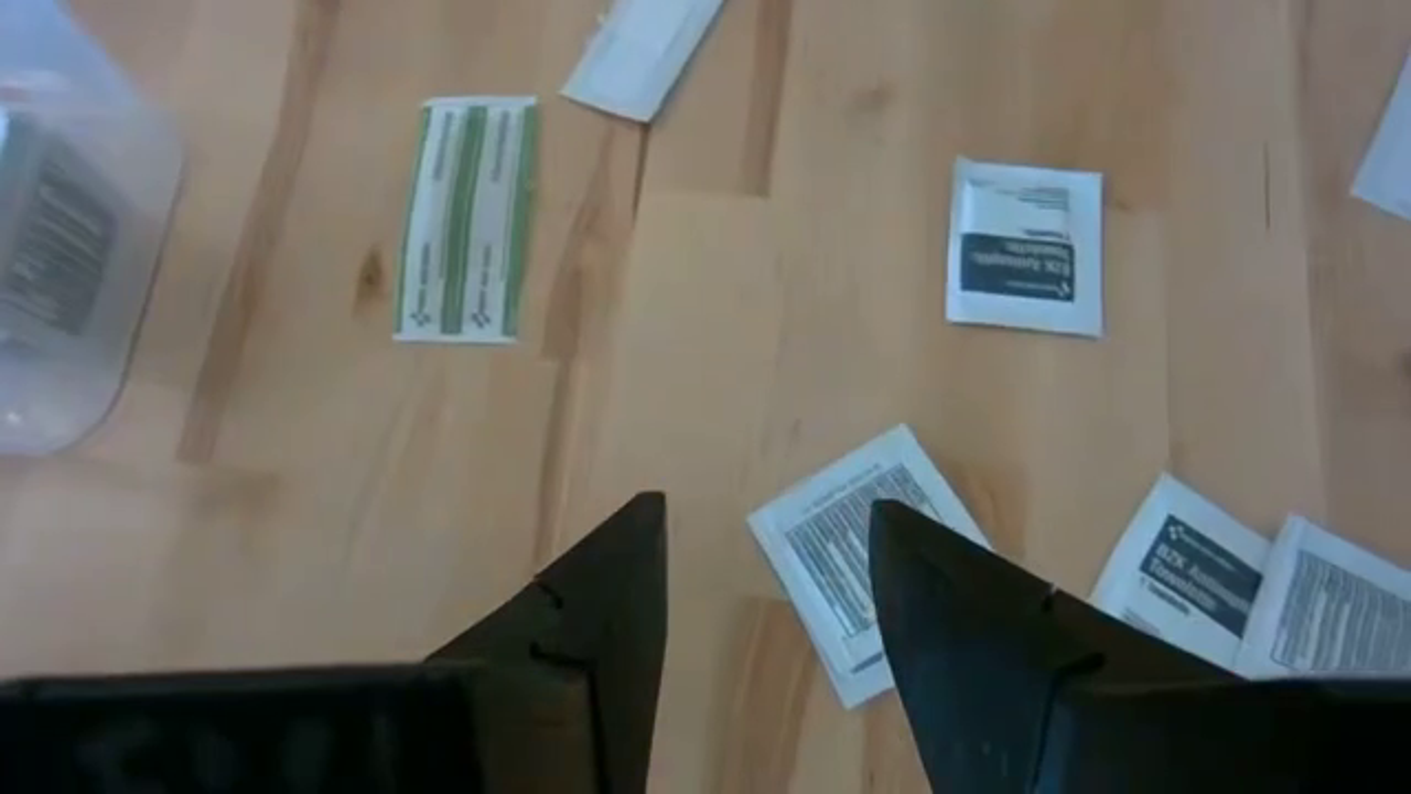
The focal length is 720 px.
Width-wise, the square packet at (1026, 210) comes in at 4.9 cm.
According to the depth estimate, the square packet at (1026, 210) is 23.4 cm from the camera.
